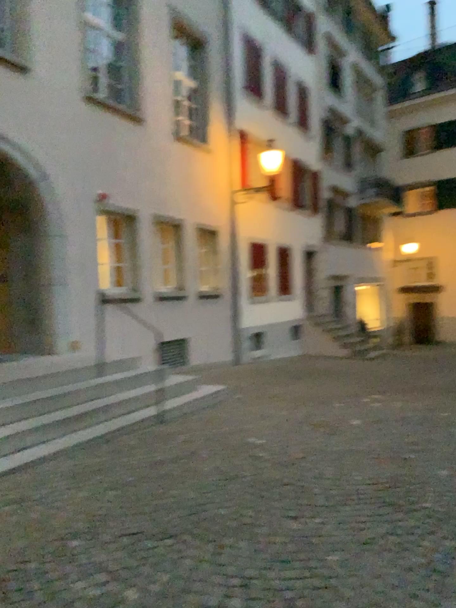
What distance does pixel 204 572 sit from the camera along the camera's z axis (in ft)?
8.58

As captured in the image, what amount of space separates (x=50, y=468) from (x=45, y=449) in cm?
38

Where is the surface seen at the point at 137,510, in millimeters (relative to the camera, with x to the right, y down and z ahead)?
(-587, 1401, 3338)

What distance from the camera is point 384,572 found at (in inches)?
105

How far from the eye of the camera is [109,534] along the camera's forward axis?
9.82 feet

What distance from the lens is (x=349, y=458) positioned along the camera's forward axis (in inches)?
178

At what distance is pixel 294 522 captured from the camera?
10.6 feet

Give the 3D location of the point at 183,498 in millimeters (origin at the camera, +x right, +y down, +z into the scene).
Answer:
(-309, 1412, 3562)

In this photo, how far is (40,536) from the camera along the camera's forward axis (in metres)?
2.93

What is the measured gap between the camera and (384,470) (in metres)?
4.23

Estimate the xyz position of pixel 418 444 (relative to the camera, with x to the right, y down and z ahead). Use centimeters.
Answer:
(185, 142, 491)

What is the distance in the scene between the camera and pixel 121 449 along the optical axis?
459cm

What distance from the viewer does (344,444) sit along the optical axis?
4941mm

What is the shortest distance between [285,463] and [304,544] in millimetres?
1442
